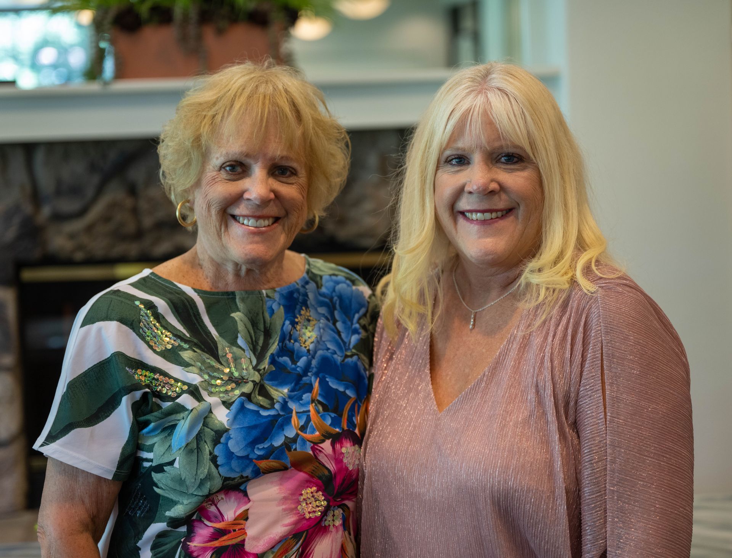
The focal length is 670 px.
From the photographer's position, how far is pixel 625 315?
1096 mm

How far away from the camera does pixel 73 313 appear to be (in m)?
2.70

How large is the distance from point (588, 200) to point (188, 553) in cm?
102

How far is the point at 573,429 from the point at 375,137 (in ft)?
5.75

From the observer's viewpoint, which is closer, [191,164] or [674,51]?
[191,164]

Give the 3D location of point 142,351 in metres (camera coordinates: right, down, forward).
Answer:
(-0.39, 0.13, 1.16)

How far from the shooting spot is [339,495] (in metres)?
1.27

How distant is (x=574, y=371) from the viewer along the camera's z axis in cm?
111

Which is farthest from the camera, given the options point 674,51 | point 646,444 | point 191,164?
point 674,51

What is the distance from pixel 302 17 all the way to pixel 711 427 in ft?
6.72

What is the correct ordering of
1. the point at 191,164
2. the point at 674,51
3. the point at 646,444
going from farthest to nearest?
the point at 674,51 → the point at 191,164 → the point at 646,444

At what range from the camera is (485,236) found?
1237 mm

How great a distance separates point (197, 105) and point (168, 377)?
500mm

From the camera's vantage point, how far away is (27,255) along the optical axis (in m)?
2.55

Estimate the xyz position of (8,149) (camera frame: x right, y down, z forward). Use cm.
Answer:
(-134, -48, 250)

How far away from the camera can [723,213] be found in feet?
7.45

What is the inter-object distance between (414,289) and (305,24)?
1.87 meters

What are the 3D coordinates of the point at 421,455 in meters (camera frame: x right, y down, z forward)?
(0.10, 0.32, 1.20)

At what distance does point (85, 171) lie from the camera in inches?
101

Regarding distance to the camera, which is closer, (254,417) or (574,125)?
(254,417)

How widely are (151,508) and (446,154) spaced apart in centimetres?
83

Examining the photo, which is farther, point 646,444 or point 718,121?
point 718,121

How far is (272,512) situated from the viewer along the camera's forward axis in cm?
118
